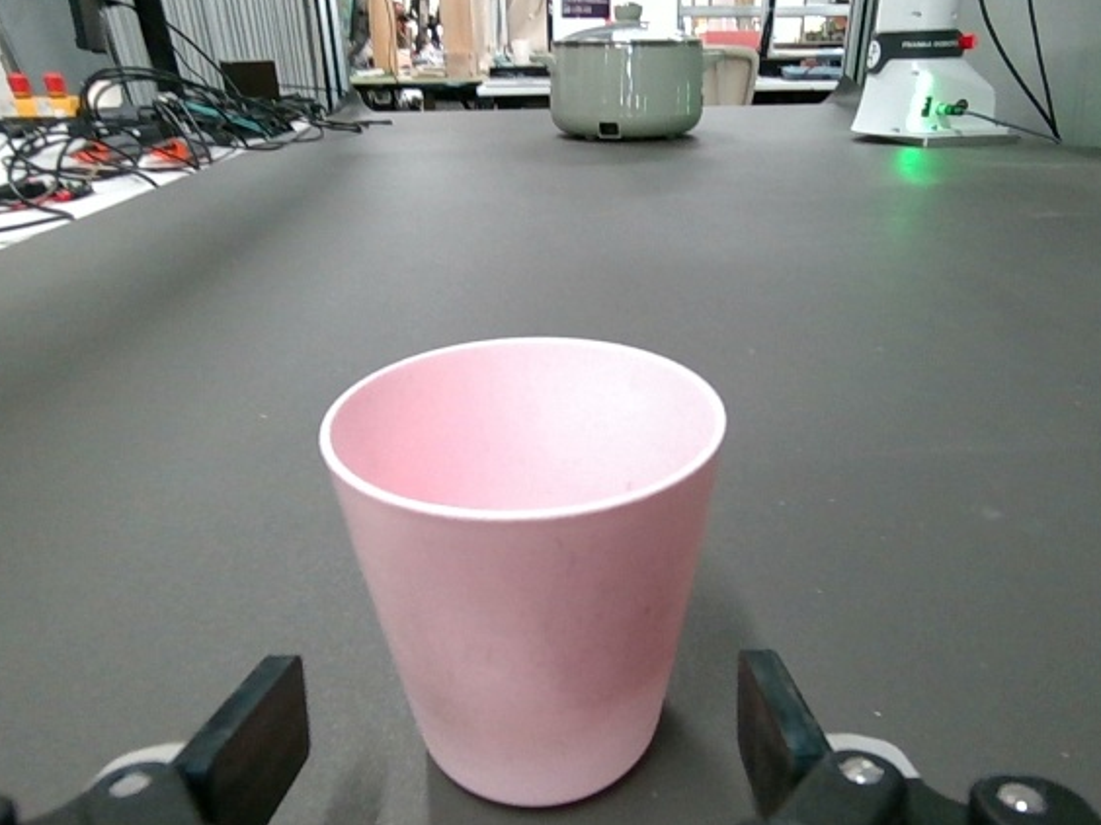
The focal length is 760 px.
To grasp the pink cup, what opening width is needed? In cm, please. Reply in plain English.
A grasp on the pink cup requires a jaw opening of about 6.4 centimetres.
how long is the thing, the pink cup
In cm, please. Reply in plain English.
The length of the pink cup is about 9.9 centimetres.
